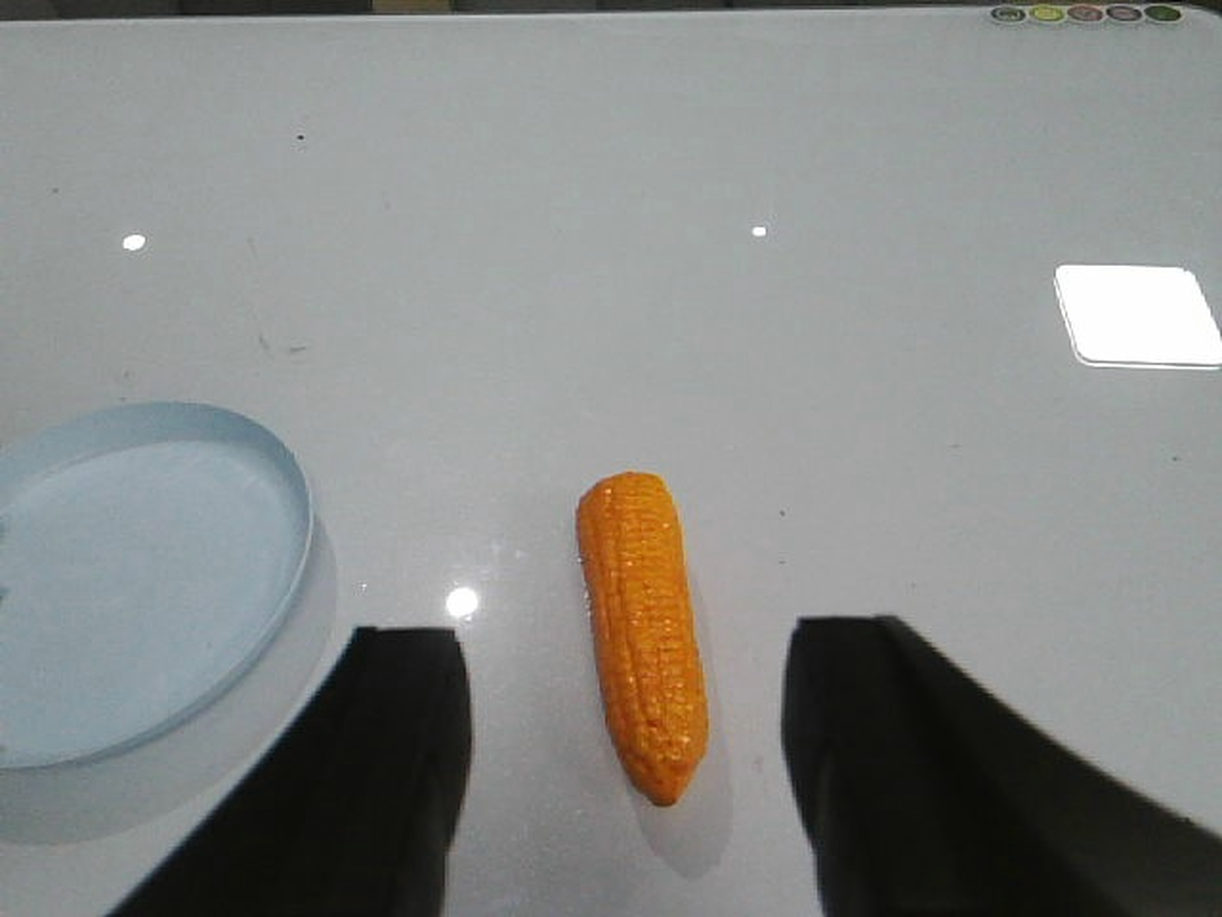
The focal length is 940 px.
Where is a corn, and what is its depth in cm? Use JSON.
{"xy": [631, 535], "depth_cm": 37.6}
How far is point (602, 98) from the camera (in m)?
0.675
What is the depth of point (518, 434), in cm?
47.1
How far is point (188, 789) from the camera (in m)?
0.361
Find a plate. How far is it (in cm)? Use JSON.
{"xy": [159, 520], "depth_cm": 44.6}
